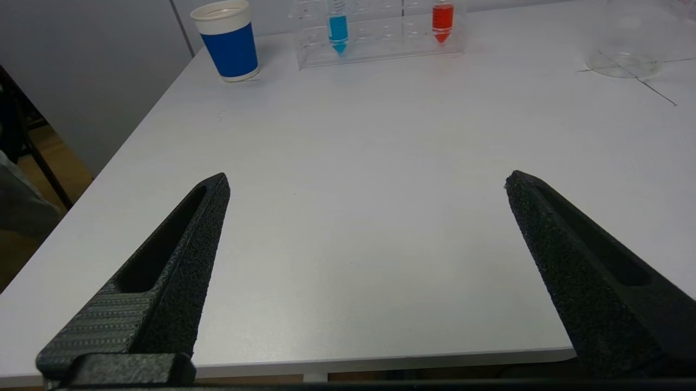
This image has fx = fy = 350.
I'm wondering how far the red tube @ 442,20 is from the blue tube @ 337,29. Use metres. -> 0.14 meters or so.
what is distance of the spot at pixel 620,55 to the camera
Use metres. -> Depth: 0.42 meters.
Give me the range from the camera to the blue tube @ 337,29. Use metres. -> Somewhere near 0.50 meters.
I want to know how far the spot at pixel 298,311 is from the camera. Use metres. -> Somewhere near 0.23 meters.
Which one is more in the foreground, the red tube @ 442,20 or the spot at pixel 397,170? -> Closer: the spot at pixel 397,170
